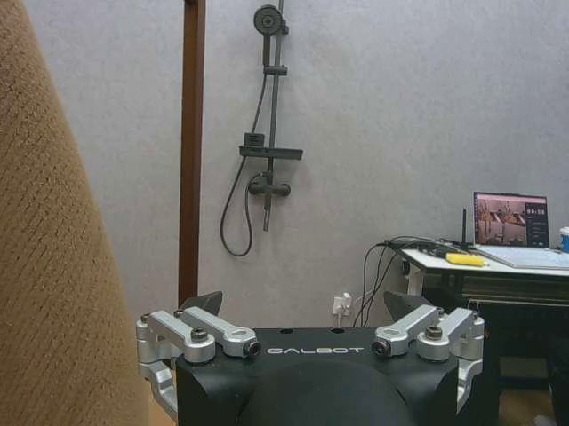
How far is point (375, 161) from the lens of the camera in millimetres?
1670

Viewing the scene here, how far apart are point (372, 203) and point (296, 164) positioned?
41.4cm

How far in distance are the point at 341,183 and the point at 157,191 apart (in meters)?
0.879

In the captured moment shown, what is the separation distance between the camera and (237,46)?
63.02 inches

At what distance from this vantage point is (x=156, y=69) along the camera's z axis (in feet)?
5.275

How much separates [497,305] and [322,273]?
2.479ft

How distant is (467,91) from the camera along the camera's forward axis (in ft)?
5.371

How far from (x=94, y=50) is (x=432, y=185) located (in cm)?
170.1

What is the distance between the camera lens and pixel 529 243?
1.509m

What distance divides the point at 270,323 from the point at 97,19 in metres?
1.641

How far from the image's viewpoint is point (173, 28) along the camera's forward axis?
158.8 centimetres

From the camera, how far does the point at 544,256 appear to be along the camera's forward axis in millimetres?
1398

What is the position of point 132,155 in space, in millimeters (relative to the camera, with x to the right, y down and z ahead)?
(-728, -292, 1651)

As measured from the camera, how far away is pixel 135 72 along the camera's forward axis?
1.608 metres

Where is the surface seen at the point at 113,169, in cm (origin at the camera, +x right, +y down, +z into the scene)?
(-82.0, -23.0, 165.7)

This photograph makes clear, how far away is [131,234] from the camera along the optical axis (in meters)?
1.694

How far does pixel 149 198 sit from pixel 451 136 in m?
1.467

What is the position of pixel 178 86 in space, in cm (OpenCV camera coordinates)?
(-48.8, -59.3, 158.0)
